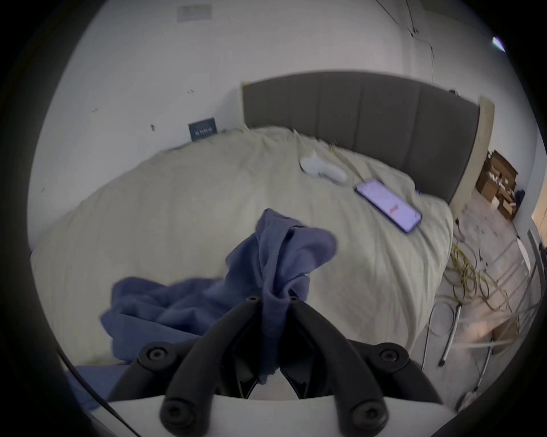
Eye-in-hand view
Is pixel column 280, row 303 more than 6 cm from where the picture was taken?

yes

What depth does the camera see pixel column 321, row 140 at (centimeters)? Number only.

50.9

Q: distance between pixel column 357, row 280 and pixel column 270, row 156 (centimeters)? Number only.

41.0

